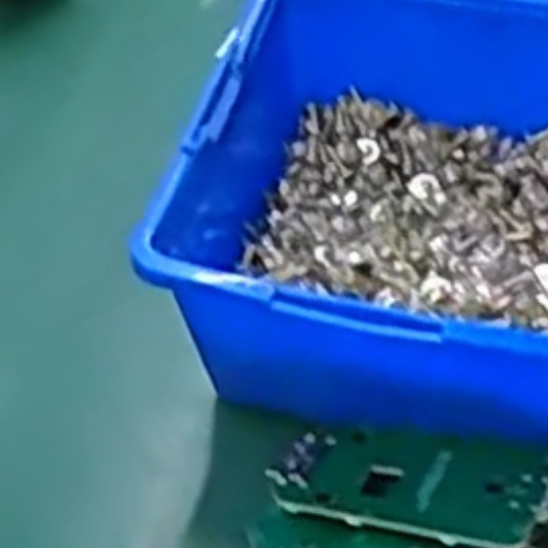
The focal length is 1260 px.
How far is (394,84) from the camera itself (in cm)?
33.8

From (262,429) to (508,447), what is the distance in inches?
2.32

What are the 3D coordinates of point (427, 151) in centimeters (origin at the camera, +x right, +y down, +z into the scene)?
(4.1, -3.3, 33.9)

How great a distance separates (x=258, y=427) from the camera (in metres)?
0.30

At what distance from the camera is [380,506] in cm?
27.2

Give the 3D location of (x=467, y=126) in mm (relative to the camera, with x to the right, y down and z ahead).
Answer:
(51, -39, 338)

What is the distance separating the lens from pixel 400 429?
0.943ft

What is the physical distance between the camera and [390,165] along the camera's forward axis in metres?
0.34

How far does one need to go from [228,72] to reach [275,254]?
0.04 meters

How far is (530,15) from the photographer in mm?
322

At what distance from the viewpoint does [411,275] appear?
0.990 feet

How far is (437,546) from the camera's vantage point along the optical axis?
26.2 cm

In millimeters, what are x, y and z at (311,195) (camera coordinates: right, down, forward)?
(10, -20, 327)

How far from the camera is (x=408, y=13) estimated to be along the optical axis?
0.33 meters

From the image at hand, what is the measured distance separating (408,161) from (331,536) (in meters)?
0.11

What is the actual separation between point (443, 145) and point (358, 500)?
10.9 cm
